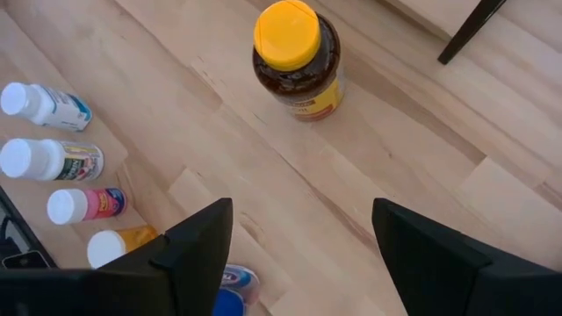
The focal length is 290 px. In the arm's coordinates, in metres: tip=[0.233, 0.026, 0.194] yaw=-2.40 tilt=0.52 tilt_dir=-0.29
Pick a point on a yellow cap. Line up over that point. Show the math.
Yellow cap: pixel (287, 25)
Where the gripper would land: (344, 192)
Offset right in the picture ≈ -0.028 m
Offset up in the picture ≈ 0.119 m
Picture right, in the arm's axes = (cos(yaw), sin(yaw)) = (cos(-2.40), sin(-2.40)) = (-0.737, -0.675)
Picture up, in the arm's axes = (-sin(yaw), cos(yaw)) = (0.675, -0.737)
Move = offset right × picture right + offset up × picture up = -0.028 × (-0.737, -0.675) + 0.119 × (0.675, -0.737) = (0.101, -0.069) m
New position = tip + move = (0.233, 0.026) + (0.101, -0.069) = (0.334, -0.043) m
Length of the move = √(0.101² + (-0.069)²) = 0.122 m
Lined up to begin with (within 0.02 m)? 0.122 ≥ 0.02, so no
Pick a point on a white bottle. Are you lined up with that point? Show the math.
White bottle: pixel (51, 108)
Where the gripper would land: (344, 192)
Offset right in the picture ≈ -0.348 m
Offset up in the picture ≈ 0.099 m
Picture right, in the arm's axes = (cos(yaw), sin(yaw)) = (cos(-2.40), sin(-2.40)) = (-0.737, -0.675)
Picture up, in the arm's axes = (-sin(yaw), cos(yaw)) = (0.675, -0.737)
Move = offset right × picture right + offset up × picture up = -0.348 × (-0.737, -0.675) + 0.099 × (0.675, -0.737) = (0.323, 0.162) m
New position = tip + move = (0.233, 0.026) + (0.323, 0.162) = (0.556, 0.188) m
Length of the move = √(0.323² + 0.162²) = 0.361 m
Lined up (within 0.02 m)? 0.361 ≥ 0.02, so no
